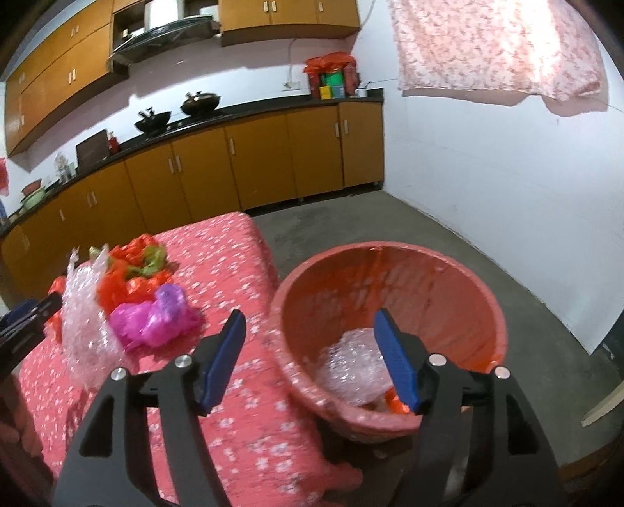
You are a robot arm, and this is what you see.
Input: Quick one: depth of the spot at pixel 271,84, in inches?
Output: 66.1
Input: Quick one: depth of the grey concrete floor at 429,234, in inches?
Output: 50.4
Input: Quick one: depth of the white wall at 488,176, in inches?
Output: 34.9
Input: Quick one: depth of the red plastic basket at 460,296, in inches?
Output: 11.3
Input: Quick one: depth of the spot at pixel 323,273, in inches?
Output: 13.5
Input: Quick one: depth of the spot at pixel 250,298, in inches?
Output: 11.3
